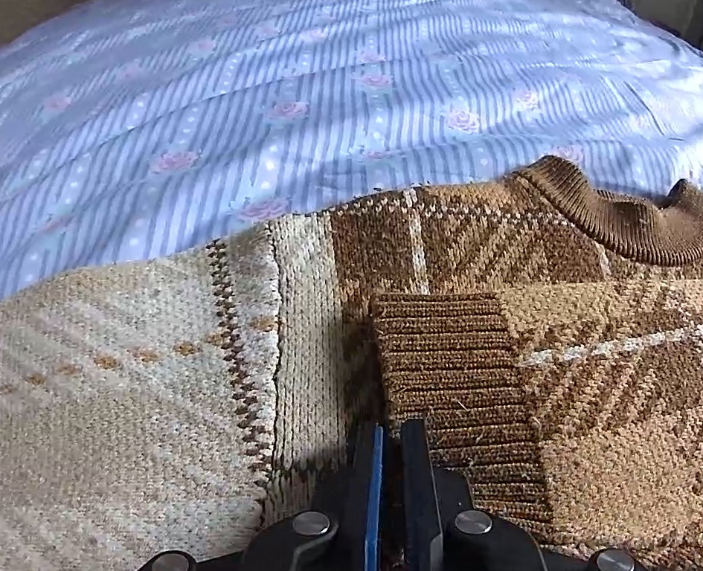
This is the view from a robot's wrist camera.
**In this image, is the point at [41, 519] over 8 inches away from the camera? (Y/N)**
N

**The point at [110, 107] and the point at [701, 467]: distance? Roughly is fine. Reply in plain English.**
That's roughly 15 inches.

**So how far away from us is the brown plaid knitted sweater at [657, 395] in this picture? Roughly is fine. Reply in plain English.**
It's about 5 inches away.

